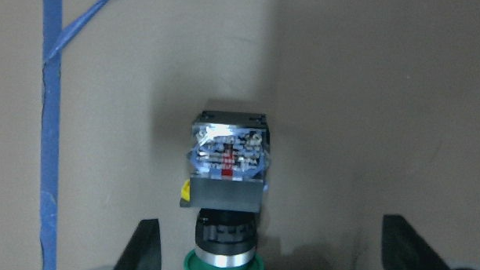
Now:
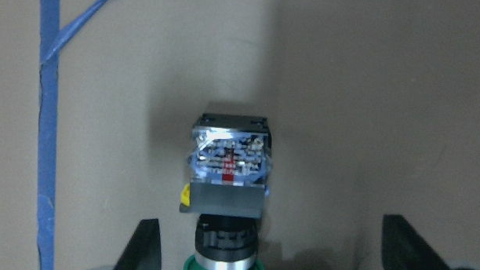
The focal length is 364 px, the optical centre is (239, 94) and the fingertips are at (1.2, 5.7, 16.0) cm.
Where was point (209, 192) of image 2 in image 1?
[208, 187]
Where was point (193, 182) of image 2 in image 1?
[193, 177]
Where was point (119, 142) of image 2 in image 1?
[121, 139]
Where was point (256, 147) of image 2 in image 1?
[255, 142]
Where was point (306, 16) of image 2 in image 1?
[303, 16]
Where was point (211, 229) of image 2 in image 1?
[211, 223]
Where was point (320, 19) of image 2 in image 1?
[317, 18]
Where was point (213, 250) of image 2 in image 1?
[213, 244]
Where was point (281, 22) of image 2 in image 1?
[278, 22]
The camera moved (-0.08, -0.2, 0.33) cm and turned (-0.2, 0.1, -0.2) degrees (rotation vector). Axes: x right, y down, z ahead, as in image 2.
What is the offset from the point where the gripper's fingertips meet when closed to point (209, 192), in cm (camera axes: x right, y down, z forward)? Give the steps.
Same point in image 1: (208, 187)
Lens distortion: small
Corrected for the turn = (208, 187) rotated by (0.2, -0.1, 0.2) degrees = (207, 186)
Disparity in y = 186 - 192 = -6 px, too small to triangulate
Estimated depth ~ 16.2 cm
Right of the camera = (x - centre x) * depth / focal length = (209 - 239) * 16.2 / 364 = -1.3 cm
Down from the camera = (y - centre y) * depth / focal length = (192 - 94) * 16.2 / 364 = 4.4 cm
From the fingertips = (right, down, depth) - fingertips = (-1.3, 4.4, 16.2) - (1.2, 5.7, 16.0) = (-2.5, -1.3, 0.2) cm
Would the fingertips close on that exact spot? maybe
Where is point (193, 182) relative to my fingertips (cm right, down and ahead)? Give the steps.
Same point in image 1: (193, 177)
Lens distortion: small
Corrected for the turn = (193, 177) rotated by (0.2, -0.1, 0.2) degrees = (192, 176)
Disparity in y = 176 - 182 = -6 px, too small to triangulate
Estimated depth ~ 16.2 cm
Right of the camera = (x - centre x) * depth / focal length = (193 - 239) * 16.2 / 364 = -2.0 cm
Down from the camera = (y - centre y) * depth / focal length = (182 - 94) * 16.2 / 364 = 3.9 cm
From the fingertips = (right, down, depth) - fingertips = (-2.0, 3.9, 16.2) - (1.2, 5.7, 16.0) = (-3.2, -1.8, 0.2) cm
Would the fingertips close on that exact spot? no
